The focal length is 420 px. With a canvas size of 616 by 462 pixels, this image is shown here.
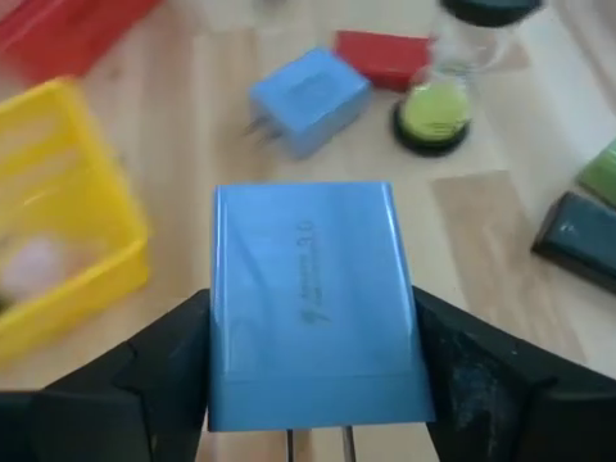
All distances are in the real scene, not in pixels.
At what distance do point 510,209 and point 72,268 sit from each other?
234mm

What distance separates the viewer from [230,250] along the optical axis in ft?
0.310

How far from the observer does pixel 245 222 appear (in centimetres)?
9.8

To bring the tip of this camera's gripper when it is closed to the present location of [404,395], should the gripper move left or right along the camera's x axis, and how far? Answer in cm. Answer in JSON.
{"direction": "right", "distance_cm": 1.8}

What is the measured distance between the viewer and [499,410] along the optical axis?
0.219 ft

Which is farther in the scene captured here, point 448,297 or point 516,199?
point 516,199

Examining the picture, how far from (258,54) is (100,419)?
283 mm

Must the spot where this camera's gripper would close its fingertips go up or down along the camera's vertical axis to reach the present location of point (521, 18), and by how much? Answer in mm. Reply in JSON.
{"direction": "up", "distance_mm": 103}

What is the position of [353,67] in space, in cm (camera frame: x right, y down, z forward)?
(2.8, -10.1, 26.1)

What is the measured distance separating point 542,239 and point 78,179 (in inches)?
10.14

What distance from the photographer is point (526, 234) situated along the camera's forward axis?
231 mm

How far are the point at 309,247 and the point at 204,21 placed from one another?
27.3 cm

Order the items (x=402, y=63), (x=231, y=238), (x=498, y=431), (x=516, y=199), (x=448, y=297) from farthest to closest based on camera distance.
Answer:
(x=402, y=63), (x=516, y=199), (x=448, y=297), (x=231, y=238), (x=498, y=431)

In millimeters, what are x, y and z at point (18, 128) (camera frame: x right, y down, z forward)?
(-151, -53, 204)

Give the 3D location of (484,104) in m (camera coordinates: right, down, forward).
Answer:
(0.110, -0.079, 0.270)

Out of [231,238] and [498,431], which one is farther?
[231,238]

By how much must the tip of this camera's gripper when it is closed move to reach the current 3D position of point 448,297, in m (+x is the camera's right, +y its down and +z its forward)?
(0.070, 0.013, 0.106)

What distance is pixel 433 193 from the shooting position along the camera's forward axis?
0.242m

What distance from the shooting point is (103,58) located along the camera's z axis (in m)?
0.287

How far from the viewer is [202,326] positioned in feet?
0.275

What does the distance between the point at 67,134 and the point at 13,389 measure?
0.135 m

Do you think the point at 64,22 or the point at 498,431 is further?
the point at 64,22

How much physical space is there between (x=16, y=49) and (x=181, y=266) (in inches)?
6.13

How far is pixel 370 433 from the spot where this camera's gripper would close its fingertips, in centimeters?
10.9

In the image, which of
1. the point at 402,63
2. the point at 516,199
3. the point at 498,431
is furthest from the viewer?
the point at 402,63

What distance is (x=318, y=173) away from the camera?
24.7cm

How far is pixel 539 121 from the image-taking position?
0.264m
